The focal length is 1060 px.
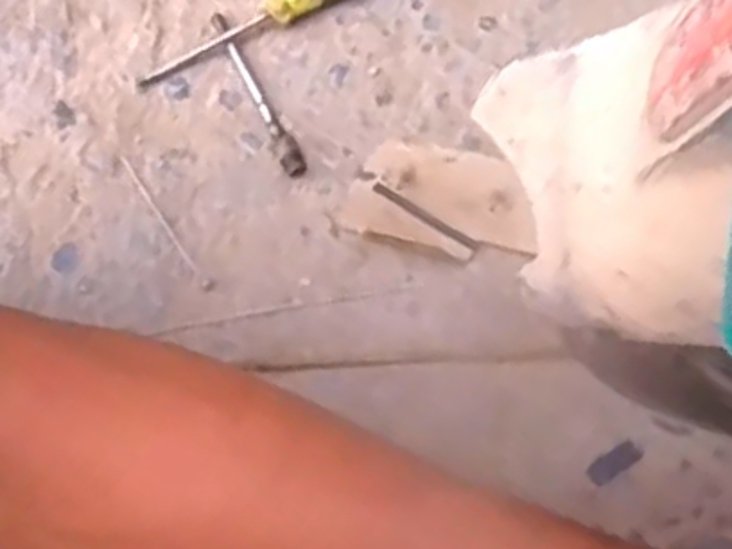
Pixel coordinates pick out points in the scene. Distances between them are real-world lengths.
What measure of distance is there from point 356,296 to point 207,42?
7.82 inches

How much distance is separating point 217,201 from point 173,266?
0.051 m

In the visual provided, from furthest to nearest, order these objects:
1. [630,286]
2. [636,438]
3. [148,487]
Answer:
1. [636,438]
2. [148,487]
3. [630,286]

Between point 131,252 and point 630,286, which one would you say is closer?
point 630,286

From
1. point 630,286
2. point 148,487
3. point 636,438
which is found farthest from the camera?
point 636,438

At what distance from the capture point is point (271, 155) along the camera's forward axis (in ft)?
2.214

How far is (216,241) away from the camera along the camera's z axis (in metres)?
0.664

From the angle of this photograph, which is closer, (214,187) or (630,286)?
(630,286)

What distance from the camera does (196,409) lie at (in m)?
0.306

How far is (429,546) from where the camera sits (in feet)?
1.017

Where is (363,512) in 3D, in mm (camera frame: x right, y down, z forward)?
(-1, 69, 307)

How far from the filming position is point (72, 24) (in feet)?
2.283

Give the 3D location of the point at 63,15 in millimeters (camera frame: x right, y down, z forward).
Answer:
(-201, -172, 697)

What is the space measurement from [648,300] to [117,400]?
14.7cm

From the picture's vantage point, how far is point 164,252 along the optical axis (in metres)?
0.661

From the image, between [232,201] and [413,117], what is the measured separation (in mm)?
131

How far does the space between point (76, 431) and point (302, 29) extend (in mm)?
460

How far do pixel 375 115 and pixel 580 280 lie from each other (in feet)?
1.390

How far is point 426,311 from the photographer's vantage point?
0.656 meters

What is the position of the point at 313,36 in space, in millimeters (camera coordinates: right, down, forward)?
(-35, -157, 701)

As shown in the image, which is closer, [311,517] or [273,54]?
[311,517]

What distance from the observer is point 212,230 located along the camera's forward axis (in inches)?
26.22

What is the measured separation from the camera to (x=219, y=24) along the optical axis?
2.307ft
